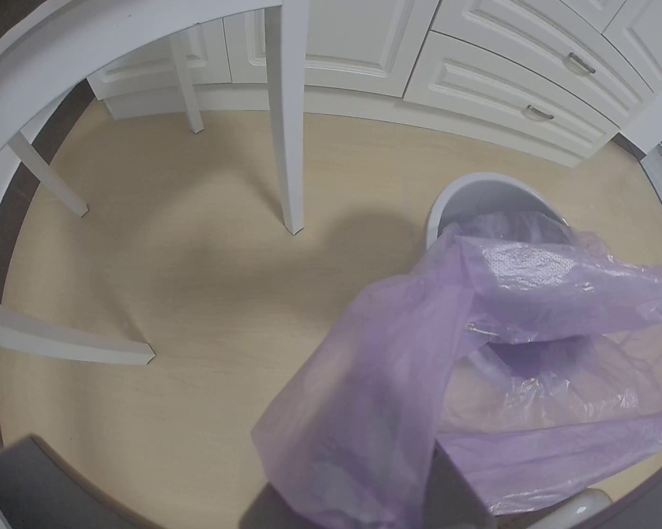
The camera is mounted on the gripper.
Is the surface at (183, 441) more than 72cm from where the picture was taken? No.
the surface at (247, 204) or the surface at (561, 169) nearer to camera The surface at (247, 204).
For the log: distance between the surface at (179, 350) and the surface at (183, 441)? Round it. 14cm.
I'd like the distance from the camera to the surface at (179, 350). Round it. 35cm.
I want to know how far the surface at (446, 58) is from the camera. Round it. 38cm.
